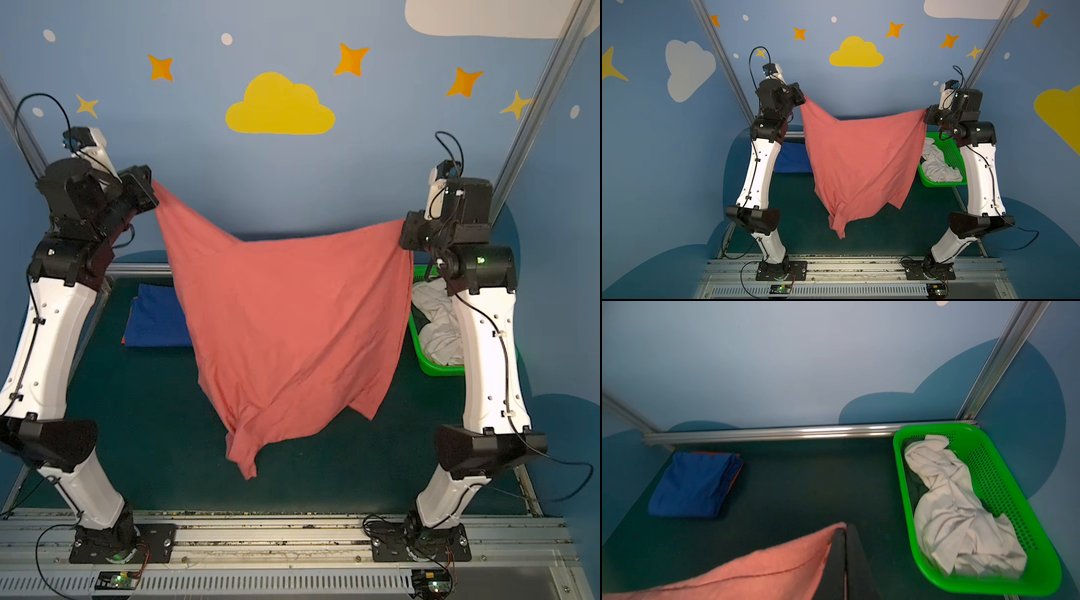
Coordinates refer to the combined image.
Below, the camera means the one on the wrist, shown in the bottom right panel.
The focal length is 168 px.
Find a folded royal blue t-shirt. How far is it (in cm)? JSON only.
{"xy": [692, 481], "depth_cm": 58.4}
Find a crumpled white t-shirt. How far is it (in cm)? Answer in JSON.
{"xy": [951, 507], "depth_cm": 41.3}
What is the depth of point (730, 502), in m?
0.566
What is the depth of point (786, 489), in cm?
57.4
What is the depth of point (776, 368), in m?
0.454
